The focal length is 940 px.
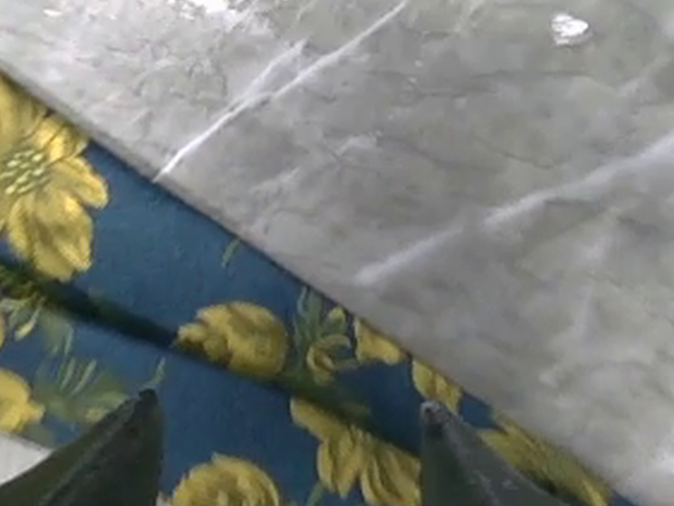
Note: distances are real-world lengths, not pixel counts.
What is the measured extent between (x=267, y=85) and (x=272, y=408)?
6.6 cm

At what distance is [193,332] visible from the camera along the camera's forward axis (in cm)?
19.3

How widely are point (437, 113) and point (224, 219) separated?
49 mm

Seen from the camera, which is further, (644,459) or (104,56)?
(644,459)

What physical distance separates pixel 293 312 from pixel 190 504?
0.155 ft

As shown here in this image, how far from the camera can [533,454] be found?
0.21 m

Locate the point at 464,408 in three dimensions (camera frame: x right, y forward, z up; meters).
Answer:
(0.028, 0.206, -0.035)

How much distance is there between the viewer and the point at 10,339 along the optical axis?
0.601ft

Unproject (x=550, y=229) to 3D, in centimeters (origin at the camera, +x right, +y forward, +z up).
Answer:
(4.6, 20.2, 0.5)

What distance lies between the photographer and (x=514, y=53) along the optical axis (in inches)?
7.64

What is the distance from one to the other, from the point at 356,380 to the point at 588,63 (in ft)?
0.27

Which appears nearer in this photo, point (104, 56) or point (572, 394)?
point (104, 56)

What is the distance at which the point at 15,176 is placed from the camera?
7.31 inches

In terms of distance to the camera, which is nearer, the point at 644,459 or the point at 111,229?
the point at 111,229

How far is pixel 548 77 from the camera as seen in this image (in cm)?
19.6

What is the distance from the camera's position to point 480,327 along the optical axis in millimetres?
205

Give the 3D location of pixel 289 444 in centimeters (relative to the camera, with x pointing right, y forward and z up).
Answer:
(-1.0, 19.4, -4.0)

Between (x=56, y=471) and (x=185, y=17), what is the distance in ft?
0.35

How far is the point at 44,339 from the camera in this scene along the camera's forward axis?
7.27 inches

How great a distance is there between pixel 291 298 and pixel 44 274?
0.164 ft

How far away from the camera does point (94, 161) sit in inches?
7.44
